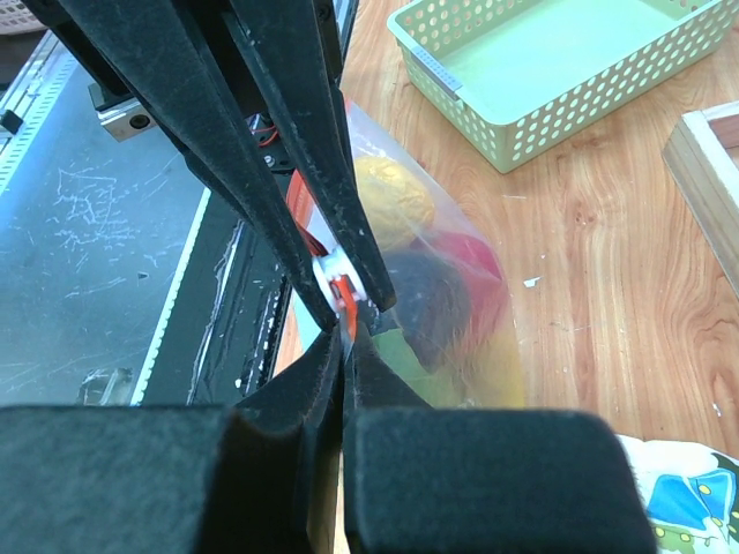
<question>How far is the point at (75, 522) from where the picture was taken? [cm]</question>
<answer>roughly 2.9 cm</answer>
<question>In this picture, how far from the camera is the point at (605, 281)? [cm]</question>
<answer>roughly 38.4 cm</answer>
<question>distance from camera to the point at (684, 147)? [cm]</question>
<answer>roughly 38.5 cm</answer>
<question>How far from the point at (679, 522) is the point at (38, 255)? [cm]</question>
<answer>roughly 68.4 cm</answer>
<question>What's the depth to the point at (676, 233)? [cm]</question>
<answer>roughly 38.9 cm</answer>
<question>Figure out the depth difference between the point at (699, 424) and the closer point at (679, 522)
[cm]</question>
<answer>roughly 5.2 cm</answer>
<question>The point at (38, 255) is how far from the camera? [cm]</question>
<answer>roughly 55.3 cm</answer>
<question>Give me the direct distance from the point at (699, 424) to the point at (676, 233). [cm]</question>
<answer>roughly 16.2 cm</answer>
